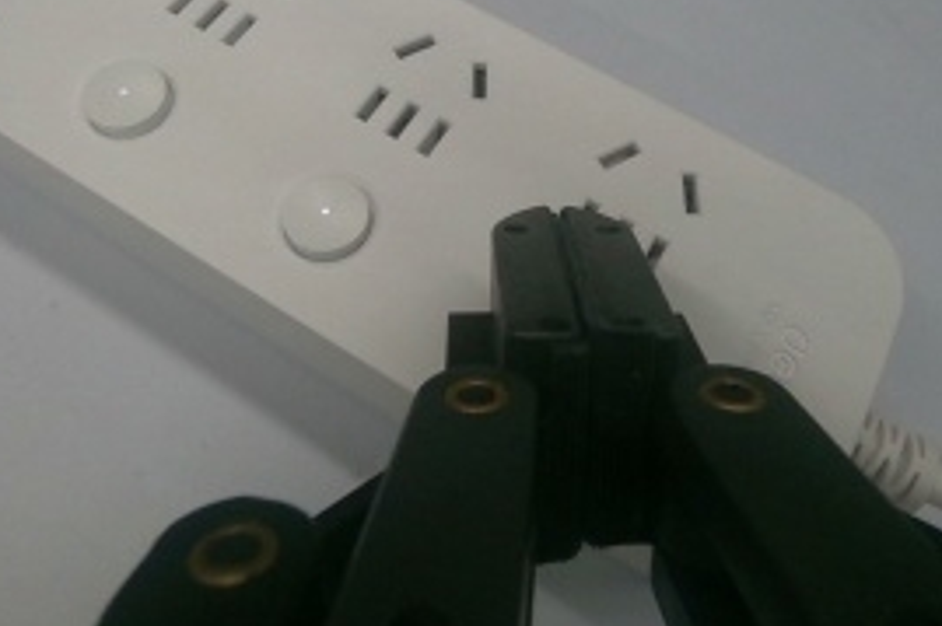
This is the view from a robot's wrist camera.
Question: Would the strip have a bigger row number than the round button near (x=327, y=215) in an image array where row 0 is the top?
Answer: no

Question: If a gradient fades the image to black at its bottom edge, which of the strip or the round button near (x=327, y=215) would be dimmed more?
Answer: the round button

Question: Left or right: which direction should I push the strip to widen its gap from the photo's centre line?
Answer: left

